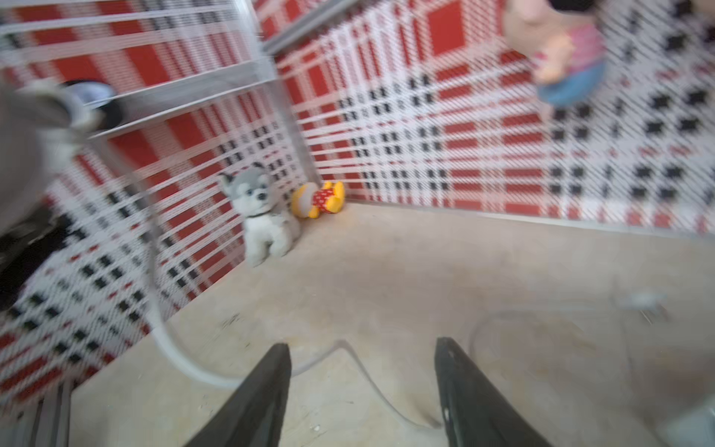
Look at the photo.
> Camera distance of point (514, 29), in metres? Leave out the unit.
0.314
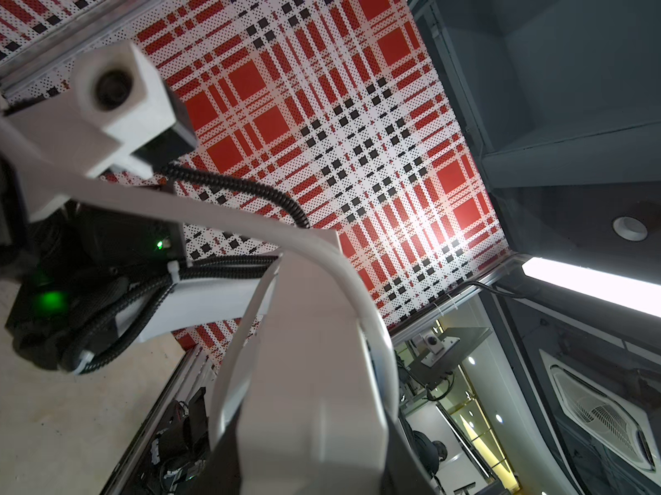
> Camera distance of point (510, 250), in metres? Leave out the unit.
0.896
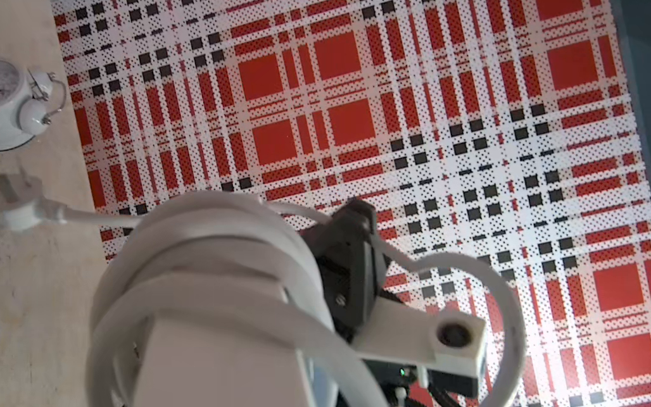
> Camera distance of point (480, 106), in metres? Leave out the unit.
0.837
